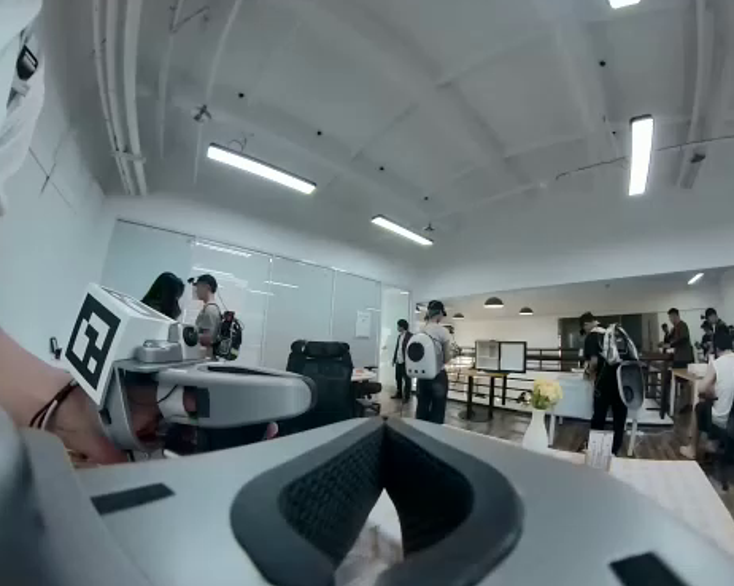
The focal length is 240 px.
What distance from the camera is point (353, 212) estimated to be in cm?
417.4

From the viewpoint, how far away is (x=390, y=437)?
9.3 cm

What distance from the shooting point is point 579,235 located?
2655 millimetres

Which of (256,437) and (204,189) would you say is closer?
(256,437)

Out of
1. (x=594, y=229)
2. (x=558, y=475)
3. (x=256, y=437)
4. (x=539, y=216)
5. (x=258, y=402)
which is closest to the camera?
(x=558, y=475)

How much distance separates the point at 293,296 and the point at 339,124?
2311mm

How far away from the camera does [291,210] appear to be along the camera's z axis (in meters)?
3.520

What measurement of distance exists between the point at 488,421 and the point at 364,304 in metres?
2.707

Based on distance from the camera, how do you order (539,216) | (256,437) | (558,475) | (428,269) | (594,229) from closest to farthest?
(558,475) < (256,437) < (594,229) < (539,216) < (428,269)

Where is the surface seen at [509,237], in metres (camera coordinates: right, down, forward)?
(2.331, -0.950, 3.512)

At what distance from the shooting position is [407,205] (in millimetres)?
3840

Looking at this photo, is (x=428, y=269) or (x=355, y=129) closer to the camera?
(x=355, y=129)

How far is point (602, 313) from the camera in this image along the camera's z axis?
379.1 cm

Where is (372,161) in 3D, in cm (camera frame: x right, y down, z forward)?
(4.9, -176.5, 299.7)

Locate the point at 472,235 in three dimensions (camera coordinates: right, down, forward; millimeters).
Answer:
(1895, -1058, 4028)

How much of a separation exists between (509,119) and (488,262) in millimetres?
2297

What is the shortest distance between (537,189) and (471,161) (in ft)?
3.810

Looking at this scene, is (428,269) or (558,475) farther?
(428,269)

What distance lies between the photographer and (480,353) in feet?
10.093

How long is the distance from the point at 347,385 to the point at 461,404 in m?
2.803

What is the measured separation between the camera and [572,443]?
1766 mm

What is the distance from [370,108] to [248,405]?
2.907 metres

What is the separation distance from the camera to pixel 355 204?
12.840 ft
